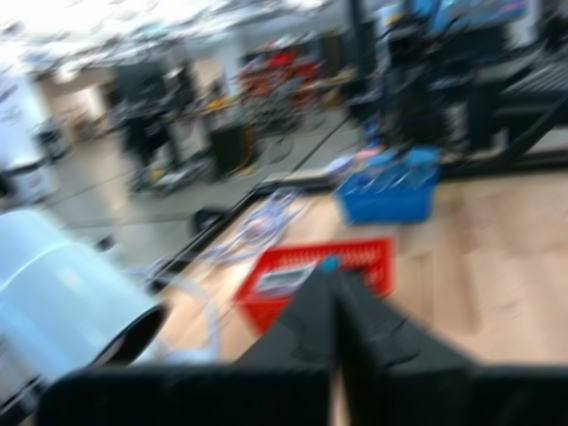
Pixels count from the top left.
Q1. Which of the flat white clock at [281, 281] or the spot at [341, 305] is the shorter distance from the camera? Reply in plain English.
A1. The spot at [341, 305] is closer to the camera.

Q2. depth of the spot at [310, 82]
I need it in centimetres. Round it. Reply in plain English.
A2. About 506 cm from the camera.

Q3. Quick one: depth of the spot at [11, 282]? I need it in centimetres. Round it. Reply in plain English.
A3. Looks like 30 cm.

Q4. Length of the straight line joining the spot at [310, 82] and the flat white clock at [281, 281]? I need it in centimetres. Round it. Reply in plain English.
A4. Approximately 500 cm.

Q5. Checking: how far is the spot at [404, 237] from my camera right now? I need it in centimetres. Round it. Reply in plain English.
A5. The camera is 54 cm from the spot at [404, 237].

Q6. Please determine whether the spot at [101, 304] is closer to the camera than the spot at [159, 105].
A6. yes

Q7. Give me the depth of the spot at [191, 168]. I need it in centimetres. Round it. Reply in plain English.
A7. It's about 461 cm away.

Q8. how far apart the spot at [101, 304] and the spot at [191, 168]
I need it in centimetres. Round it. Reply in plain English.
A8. I get 445 cm.

